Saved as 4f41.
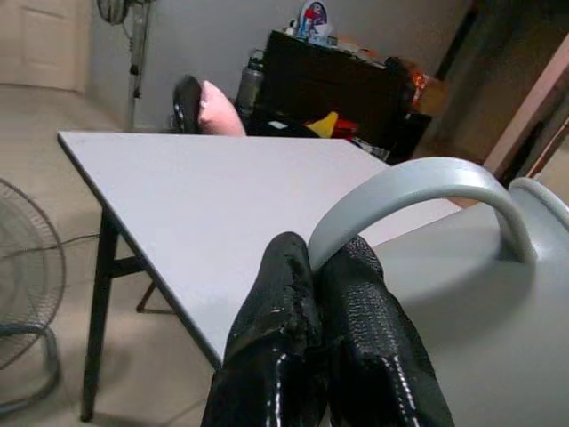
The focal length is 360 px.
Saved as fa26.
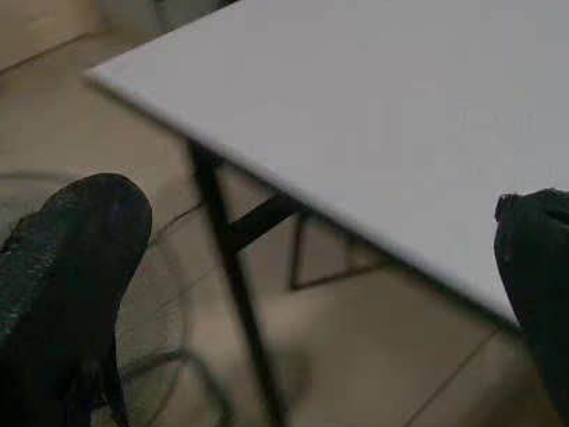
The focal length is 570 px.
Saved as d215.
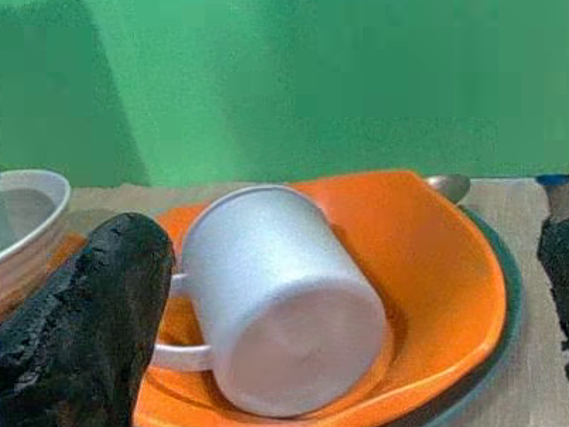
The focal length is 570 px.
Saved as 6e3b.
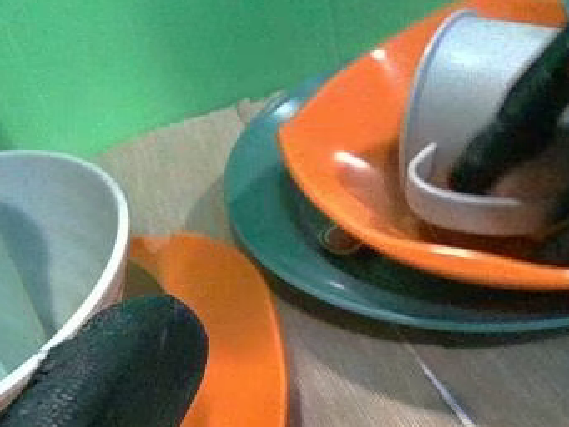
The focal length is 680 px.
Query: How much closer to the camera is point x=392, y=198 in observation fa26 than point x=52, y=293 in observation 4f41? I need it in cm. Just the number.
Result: 46.5
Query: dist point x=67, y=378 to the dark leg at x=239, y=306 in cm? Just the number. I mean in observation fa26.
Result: 61.1
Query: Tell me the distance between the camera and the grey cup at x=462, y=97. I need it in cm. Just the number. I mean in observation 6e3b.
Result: 24.6
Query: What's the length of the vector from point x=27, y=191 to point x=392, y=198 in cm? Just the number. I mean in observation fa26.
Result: 59.8
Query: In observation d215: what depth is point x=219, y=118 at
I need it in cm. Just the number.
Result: 47.7
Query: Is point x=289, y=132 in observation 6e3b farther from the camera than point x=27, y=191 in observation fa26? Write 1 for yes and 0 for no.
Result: 0
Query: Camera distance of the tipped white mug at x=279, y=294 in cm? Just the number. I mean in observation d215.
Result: 23.0
